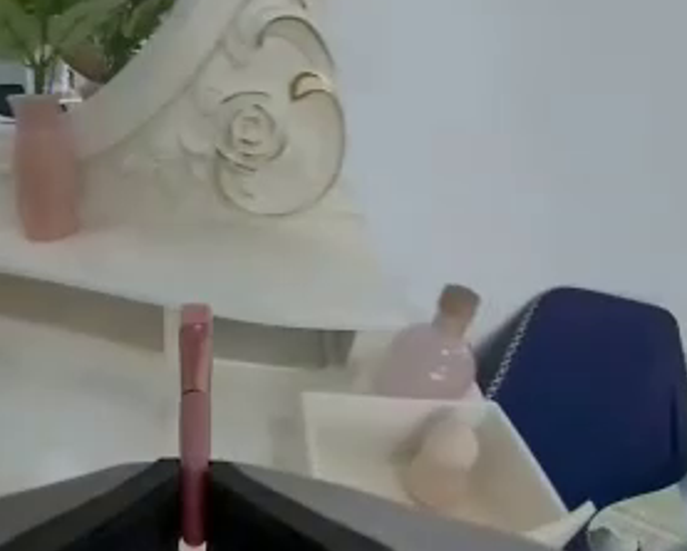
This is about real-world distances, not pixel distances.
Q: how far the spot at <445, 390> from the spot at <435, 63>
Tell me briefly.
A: Approximately 276 millimeters.
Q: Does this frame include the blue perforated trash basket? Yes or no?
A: No
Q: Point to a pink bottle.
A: <440, 351>
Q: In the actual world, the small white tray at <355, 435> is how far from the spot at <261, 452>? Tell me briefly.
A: 67 millimeters or so.
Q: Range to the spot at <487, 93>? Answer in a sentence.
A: Its depth is about 354 millimeters.
